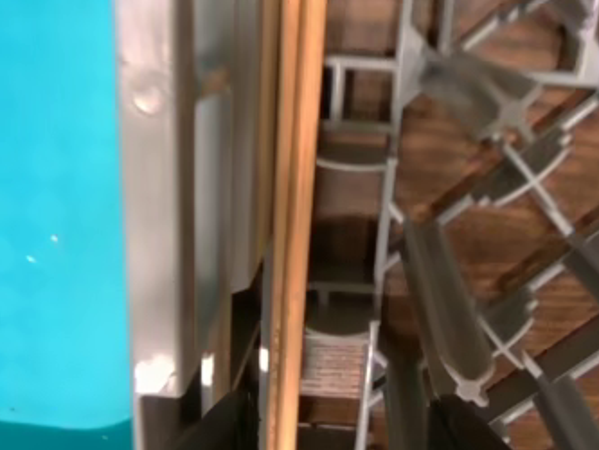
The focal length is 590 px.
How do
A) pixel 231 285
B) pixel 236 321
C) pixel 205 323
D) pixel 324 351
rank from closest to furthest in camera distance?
pixel 205 323 → pixel 231 285 → pixel 236 321 → pixel 324 351

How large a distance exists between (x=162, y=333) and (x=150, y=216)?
2.1 cm

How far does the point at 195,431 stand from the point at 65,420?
18.0 cm

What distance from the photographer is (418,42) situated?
15.9 centimetres

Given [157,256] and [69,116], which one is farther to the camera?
[69,116]

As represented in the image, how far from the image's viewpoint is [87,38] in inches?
7.17

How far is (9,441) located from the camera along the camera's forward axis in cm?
23.4

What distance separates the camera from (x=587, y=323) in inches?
7.87

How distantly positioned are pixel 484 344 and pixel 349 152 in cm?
7.5

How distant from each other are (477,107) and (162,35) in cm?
6.7

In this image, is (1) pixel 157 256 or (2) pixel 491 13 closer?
(1) pixel 157 256

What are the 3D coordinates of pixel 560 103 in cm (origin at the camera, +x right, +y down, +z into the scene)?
(7.9, -3.7, 17.0)

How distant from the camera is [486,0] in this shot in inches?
6.50

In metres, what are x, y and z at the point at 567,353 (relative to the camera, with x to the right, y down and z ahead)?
(0.094, 0.045, 0.199)

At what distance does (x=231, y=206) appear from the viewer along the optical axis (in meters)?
0.132

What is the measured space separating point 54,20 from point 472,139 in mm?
134

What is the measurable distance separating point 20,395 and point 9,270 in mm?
53

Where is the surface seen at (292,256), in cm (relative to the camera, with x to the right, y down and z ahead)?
(-0.2, 0.9, 17.1)

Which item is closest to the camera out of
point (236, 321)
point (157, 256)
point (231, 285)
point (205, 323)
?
point (157, 256)

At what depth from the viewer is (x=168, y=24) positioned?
3.31 inches

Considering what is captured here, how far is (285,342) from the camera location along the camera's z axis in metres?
0.184

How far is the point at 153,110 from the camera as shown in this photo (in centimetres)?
8.9

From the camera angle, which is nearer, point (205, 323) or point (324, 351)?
point (205, 323)
